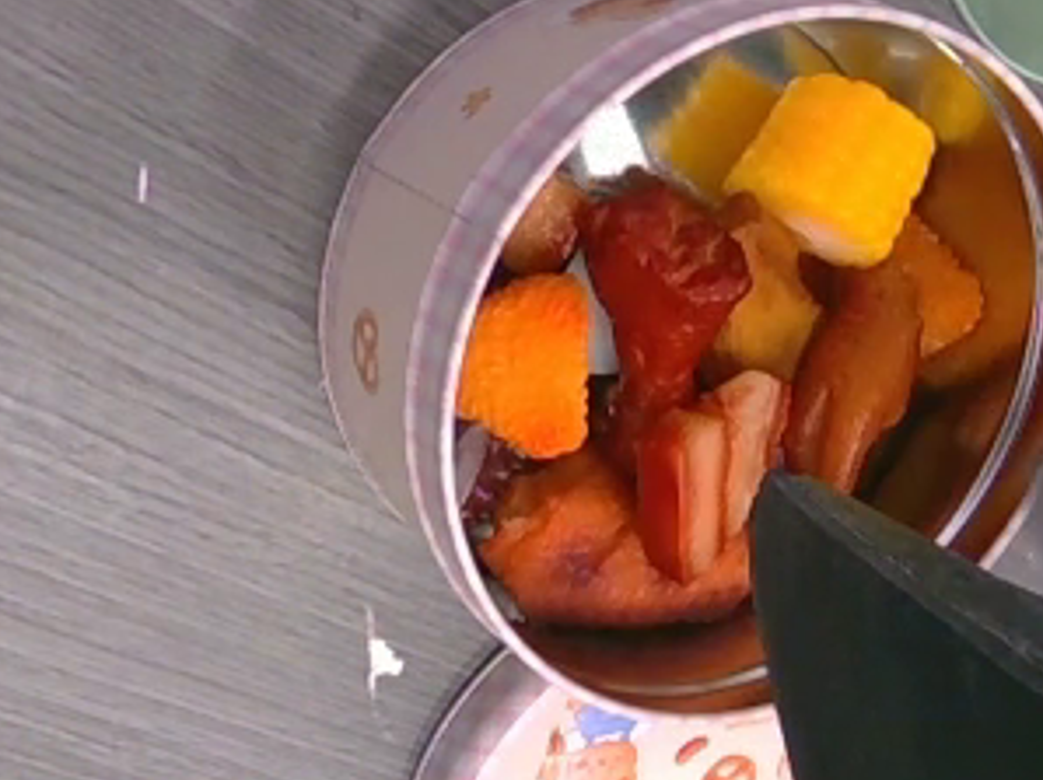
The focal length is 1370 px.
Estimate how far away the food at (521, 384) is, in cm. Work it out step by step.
True size ≈ 3.2 cm
Edges: (520, 449), (525, 277)
Size in the image = √((525 − 520)² + (449 − 277)²) = 172 px
Depth = focal length × true size ÷ size in the image = 1370 × 3.2 ÷ 172 = 25.5 cm
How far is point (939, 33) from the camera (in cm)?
22.8
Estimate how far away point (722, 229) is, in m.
0.257
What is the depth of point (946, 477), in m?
0.276
